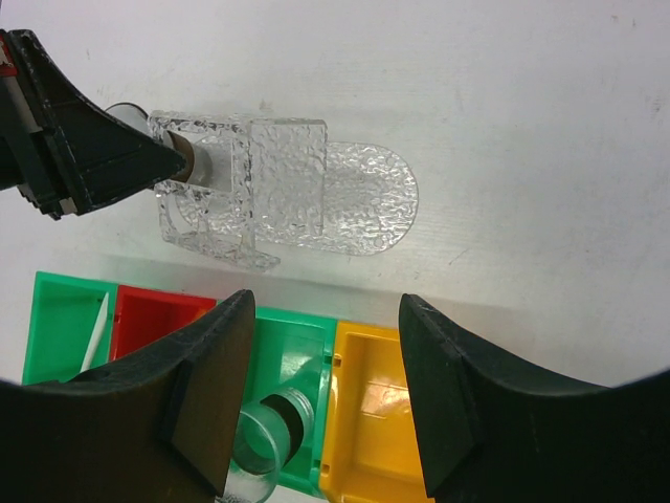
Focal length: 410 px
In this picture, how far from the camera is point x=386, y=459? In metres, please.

0.403 metres

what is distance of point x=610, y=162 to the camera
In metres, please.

0.363 metres

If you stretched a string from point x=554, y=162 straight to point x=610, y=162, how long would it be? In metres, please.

0.046 metres

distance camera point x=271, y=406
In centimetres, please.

37.4 centimetres

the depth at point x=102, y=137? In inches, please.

10.0 inches

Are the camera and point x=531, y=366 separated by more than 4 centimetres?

Yep

